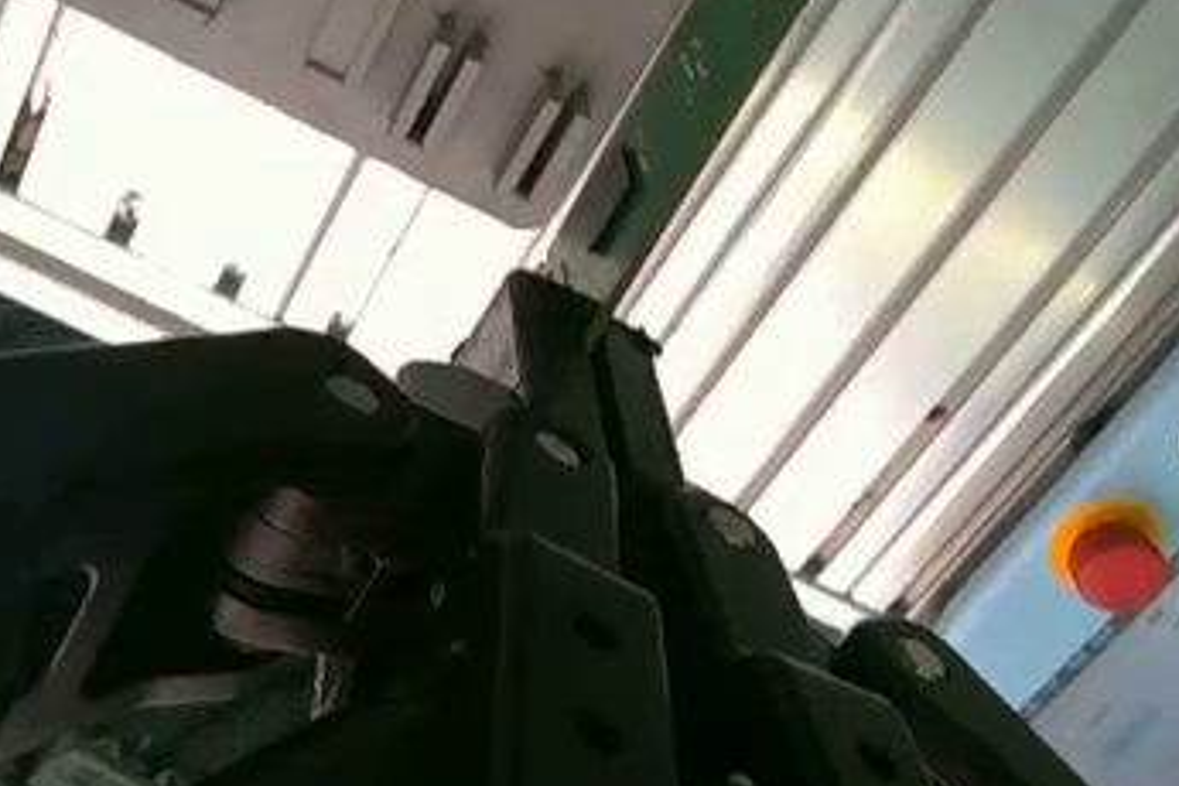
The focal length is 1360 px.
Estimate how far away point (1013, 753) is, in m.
0.115
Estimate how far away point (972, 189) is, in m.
0.430
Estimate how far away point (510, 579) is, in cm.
9.6
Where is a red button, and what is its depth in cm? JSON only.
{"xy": [1119, 568], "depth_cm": 43.9}
